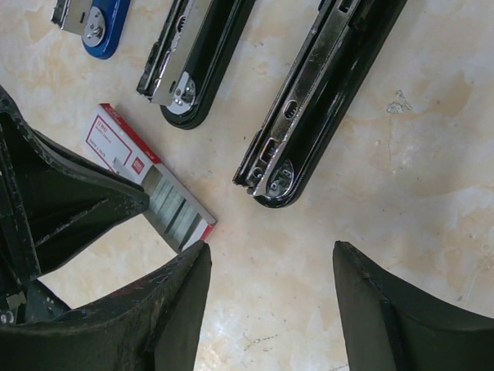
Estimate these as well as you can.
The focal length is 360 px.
(1) Sideways move to line up with the blue stapler, please. [cm] Answer in JSON. Positive means right.
Solution: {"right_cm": -13.6}
(2) Distance the end effector must still advance to draw even with the blue stapler? [cm] Answer in JSON.
Solution: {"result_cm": 18.5}
